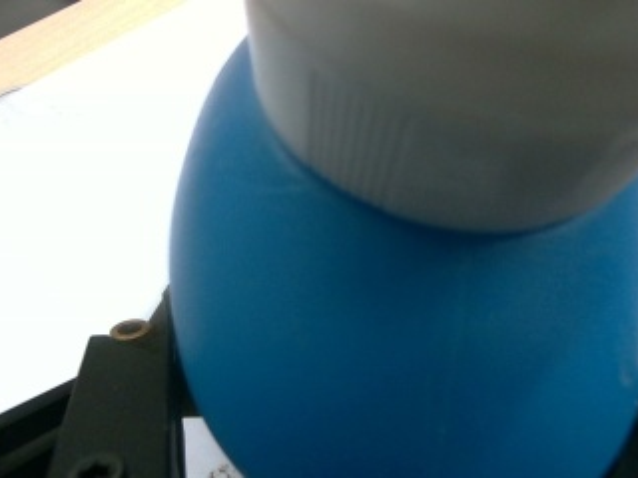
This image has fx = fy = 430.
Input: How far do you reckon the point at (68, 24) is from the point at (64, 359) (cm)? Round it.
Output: I get 29cm.
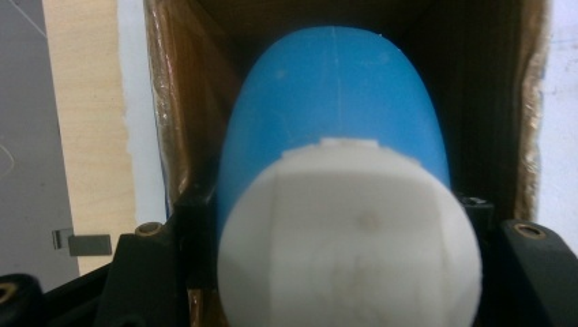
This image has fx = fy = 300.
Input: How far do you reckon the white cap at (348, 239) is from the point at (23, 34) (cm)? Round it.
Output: I get 142cm.
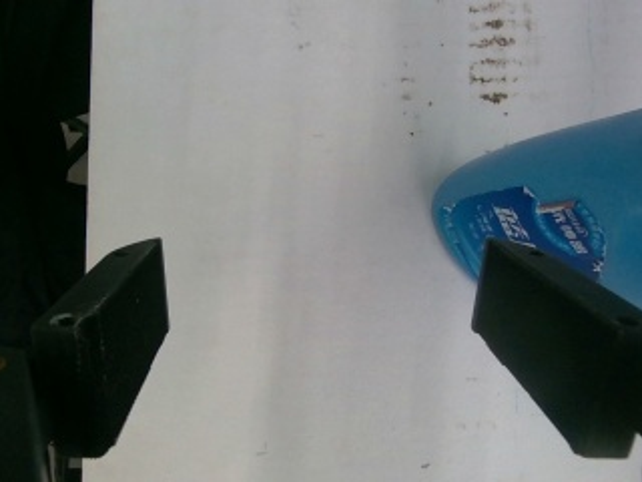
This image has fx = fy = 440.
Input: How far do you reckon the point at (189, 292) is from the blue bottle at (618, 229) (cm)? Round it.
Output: I get 20cm.
